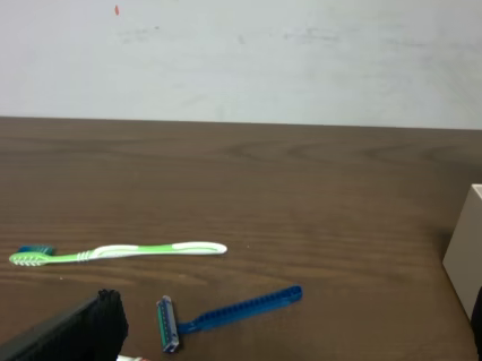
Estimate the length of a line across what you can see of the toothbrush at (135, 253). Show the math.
Actual size: about 19.2 cm
Opposite edges: (10, 256), (225, 251)
Apparent size = sqrt((225 - 10)^2 + (256 - 251)^2) = 215 px
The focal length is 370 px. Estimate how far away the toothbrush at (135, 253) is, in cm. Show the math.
Distance from the camera = focal length * actual size / apparent size = 370 * 19.2 / 215 = 33.0 cm
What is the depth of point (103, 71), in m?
0.562
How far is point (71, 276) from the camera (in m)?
0.316
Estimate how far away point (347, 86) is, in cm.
59.8
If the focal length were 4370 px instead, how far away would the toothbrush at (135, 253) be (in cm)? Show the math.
Distance from the camera = focal length * actual size / apparent size = 4370 * 19.2 / 215 = 390.3 cm
